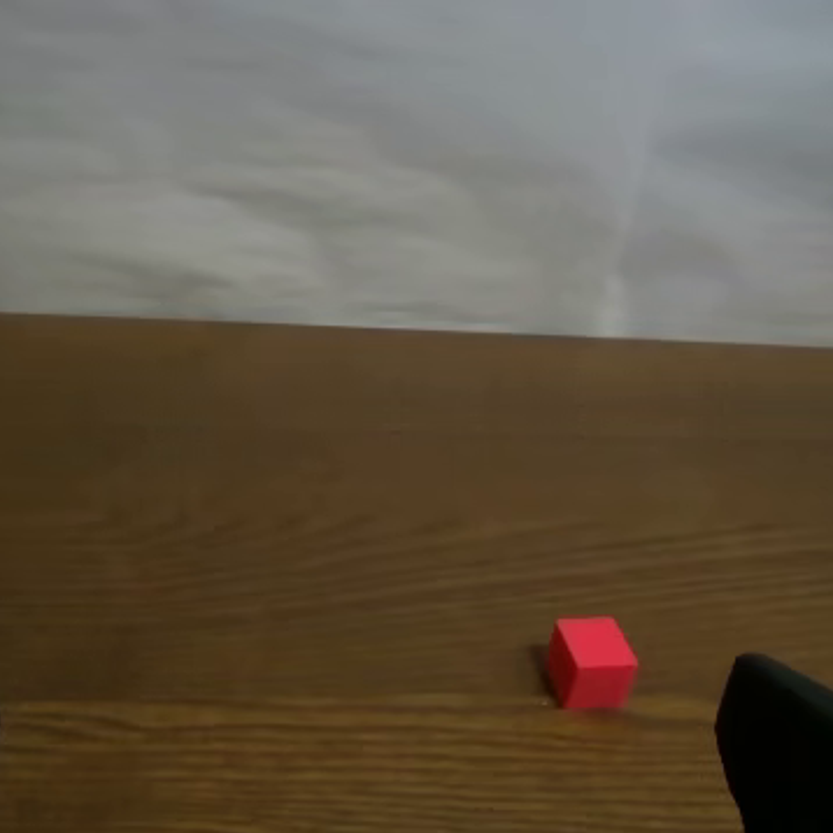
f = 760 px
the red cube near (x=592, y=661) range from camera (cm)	30.0
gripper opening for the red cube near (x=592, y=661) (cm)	3.5
